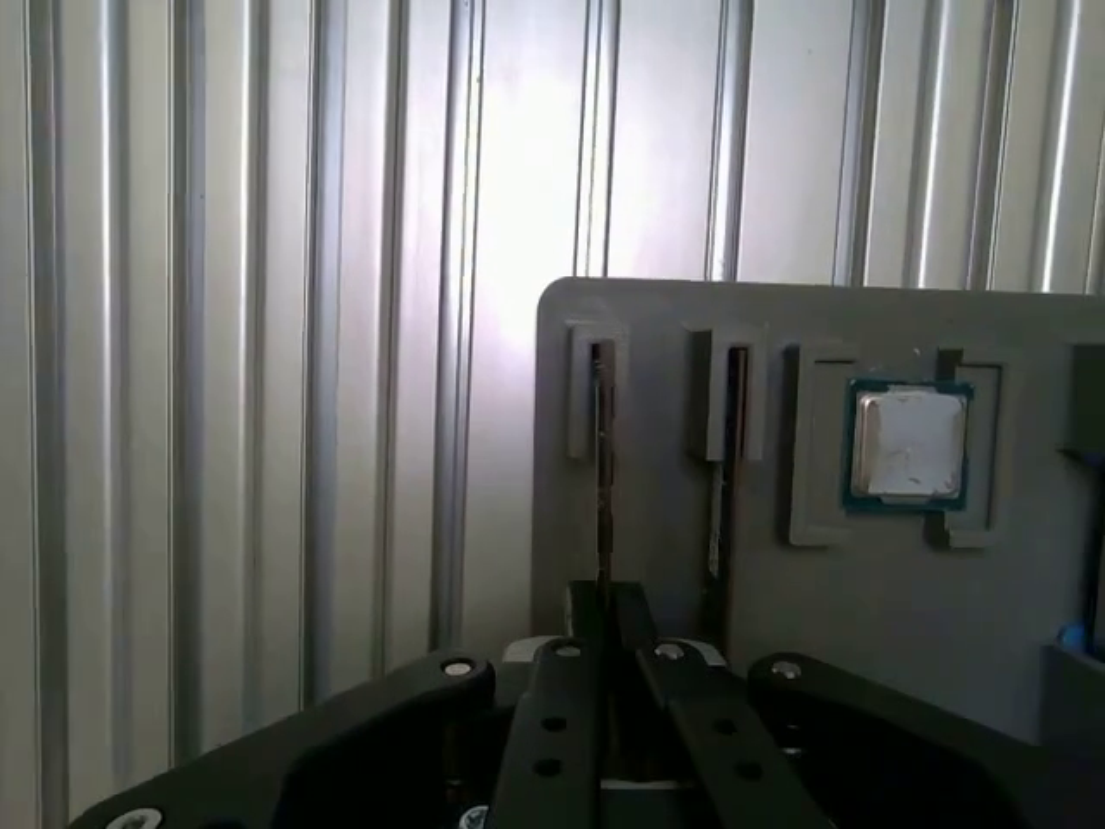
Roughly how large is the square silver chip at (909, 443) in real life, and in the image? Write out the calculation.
True span ≈ 3.2 cm
Edge pixels: (905, 501), (913, 387)
Span in pixels = √((913 − 905)² + (501 − 387)²) = 114 px
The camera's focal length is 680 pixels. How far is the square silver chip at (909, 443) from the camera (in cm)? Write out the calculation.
Depth = focal length × true span ÷ span in pixels = 680 × 3.2 ÷ 114 = 19.1 cm
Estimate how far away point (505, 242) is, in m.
0.200
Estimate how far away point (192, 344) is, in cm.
20.1
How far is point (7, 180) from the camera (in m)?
0.195
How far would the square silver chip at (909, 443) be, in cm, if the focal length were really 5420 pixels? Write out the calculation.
Depth = focal length × true span ÷ span in pixels = 5420 × 3.2 ÷ 114 = 152.1 cm
